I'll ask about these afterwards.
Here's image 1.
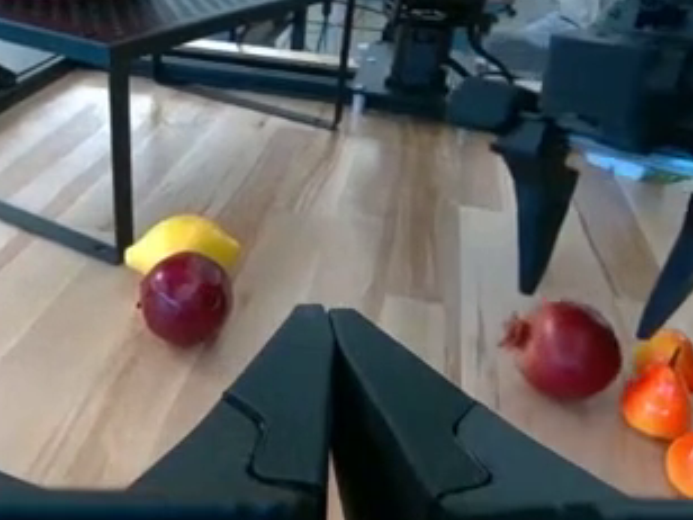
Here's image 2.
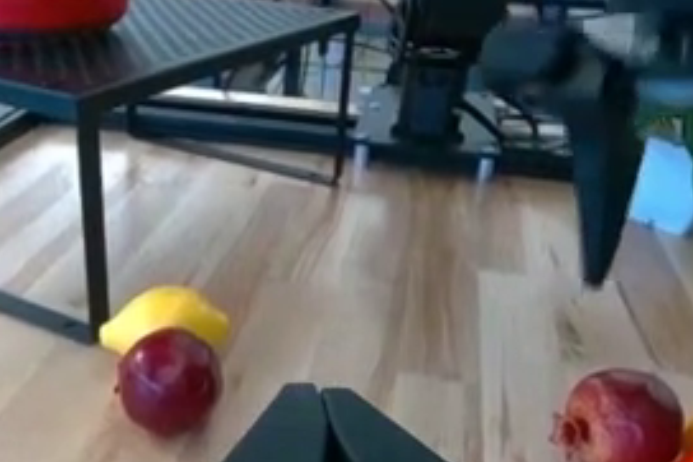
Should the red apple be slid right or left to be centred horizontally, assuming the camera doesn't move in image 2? right
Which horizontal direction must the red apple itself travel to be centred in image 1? right
